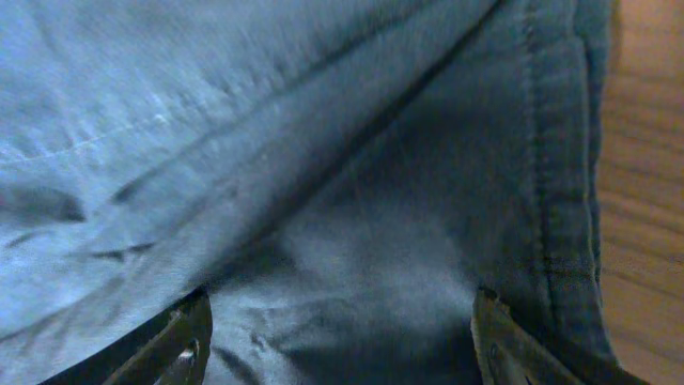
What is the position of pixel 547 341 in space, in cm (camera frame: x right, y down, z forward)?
(3.9, 2.8, 6.4)

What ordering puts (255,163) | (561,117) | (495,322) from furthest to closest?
(255,163) → (561,117) → (495,322)

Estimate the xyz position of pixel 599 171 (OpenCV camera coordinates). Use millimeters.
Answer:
(78, -6, 103)

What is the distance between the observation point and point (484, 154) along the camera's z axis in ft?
0.365

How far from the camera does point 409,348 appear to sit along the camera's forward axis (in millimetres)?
120

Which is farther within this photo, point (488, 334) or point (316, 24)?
point (316, 24)

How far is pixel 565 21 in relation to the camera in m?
0.102

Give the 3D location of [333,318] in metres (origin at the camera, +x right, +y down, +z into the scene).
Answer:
(-0.002, 0.046, 0.124)

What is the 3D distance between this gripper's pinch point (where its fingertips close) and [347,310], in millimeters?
30

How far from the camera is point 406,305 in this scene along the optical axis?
11.9 cm

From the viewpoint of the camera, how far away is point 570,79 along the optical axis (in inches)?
4.06

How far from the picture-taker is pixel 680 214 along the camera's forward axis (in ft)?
0.322

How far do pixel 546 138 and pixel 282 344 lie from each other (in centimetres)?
11.5

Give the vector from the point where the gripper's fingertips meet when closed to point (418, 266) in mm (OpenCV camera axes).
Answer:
(27, -9, 23)

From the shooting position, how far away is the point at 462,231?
0.114 meters

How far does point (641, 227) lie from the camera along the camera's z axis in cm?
10.1

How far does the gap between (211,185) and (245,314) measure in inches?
1.98

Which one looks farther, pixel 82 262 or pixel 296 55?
pixel 82 262

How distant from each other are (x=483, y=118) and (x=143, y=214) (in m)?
0.130

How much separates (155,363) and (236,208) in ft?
0.217

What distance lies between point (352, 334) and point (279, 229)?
1.79 inches

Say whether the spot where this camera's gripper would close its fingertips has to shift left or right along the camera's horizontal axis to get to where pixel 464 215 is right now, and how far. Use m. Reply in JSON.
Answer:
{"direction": "right", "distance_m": 0.041}

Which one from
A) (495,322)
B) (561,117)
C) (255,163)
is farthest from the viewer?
(255,163)

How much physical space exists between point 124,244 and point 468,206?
132 mm

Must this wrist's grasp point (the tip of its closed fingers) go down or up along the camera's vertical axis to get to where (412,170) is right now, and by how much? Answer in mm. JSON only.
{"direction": "up", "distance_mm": 42}

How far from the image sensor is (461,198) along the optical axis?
0.114 metres

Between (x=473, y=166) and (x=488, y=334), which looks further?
(x=473, y=166)
